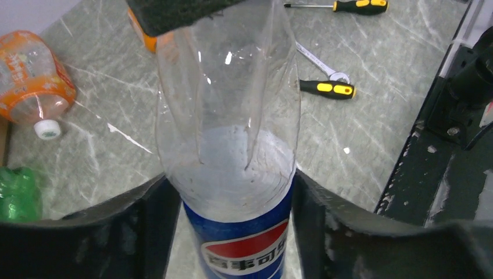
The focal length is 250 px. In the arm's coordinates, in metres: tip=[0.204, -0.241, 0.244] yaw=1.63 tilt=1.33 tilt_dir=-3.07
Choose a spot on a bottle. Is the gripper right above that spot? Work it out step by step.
Bottle: at (36, 86)
Going straight down, the gripper lands at: (235, 170)
Error right in the image ≈ -0.321 m
Error up in the image ≈ 0.185 m
Image right, in the arm's axes = (cos(yaw), sin(yaw)) = (cos(1.63), sin(1.63)) = (-0.059, 0.998)
Image up, in the arm's axes = (-sin(yaw), cos(yaw)) = (-0.998, -0.059)
Move = error right × image right + error up × image up = -0.321 × (-0.059, 0.998) + 0.185 × (-0.998, -0.059) = (-0.166, -0.331) m
New position = tip + move = (0.204, -0.241) + (-0.166, -0.331) = (0.038, -0.572) m
Length of the move = √((-0.166)² + (-0.331)²) = 0.370 m
Lined up (within 0.02 m)? 0.370 ≥ 0.02, so no
